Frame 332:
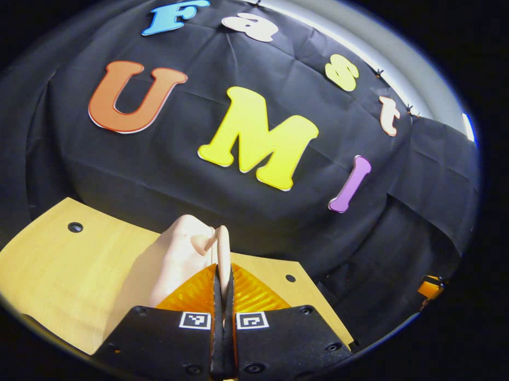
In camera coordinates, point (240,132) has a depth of 50 centimeters.
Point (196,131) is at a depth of 46 centimeters.
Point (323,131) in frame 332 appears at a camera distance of 58 centimeters.
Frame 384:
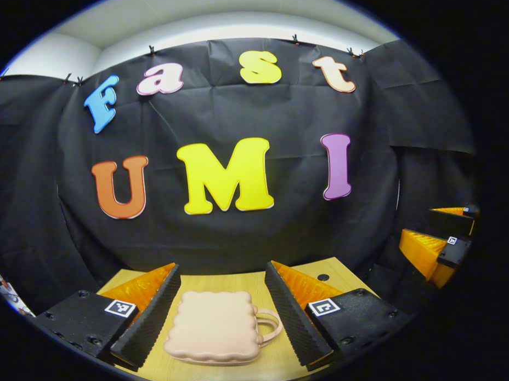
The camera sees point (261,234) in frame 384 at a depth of 65 centimeters.
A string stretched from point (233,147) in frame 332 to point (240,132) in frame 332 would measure 6 centimeters.
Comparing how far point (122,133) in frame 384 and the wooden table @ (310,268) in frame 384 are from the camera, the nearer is point (122,133) in frame 384.
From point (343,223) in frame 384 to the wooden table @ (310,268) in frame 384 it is 27 centimeters.
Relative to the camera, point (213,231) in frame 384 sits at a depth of 63 centimeters.
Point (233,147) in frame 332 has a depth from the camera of 51 centimeters.
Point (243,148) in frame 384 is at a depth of 61 centimeters.
